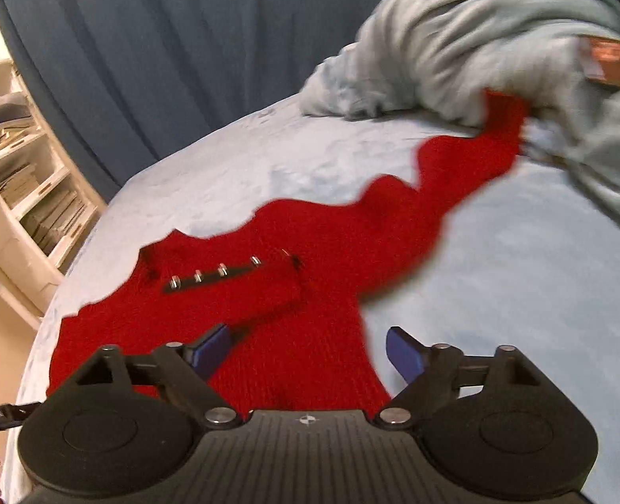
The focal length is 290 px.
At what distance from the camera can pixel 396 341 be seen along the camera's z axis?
11.8 centimetres

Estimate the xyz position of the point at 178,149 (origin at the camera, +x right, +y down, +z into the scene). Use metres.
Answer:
(-0.560, -0.440, 1.114)

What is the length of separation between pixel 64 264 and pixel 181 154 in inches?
24.83

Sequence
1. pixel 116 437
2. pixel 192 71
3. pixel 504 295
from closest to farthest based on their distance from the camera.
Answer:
pixel 116 437 < pixel 504 295 < pixel 192 71

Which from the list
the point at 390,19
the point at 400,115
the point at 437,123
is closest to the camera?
the point at 390,19

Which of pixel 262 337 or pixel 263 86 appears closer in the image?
pixel 262 337

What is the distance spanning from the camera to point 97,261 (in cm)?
62.1

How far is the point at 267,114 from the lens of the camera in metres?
0.967

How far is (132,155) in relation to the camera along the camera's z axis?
1.063 meters

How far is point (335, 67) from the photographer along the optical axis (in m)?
0.650

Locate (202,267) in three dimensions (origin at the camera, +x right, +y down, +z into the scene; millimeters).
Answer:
(-132, 19, 345)

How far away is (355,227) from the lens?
1.057 feet

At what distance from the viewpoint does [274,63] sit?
0.994 m

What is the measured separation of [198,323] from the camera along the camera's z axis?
28.0 centimetres

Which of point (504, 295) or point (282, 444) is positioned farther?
point (504, 295)

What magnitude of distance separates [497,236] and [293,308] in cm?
21.9

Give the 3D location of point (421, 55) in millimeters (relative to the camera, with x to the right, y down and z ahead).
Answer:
(182, -323, 378)

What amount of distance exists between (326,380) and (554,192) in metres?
0.339

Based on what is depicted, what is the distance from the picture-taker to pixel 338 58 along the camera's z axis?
651 mm

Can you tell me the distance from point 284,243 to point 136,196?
0.821m

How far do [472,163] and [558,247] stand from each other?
164mm

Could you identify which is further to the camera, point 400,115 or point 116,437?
point 400,115

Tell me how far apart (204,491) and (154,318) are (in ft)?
1.058
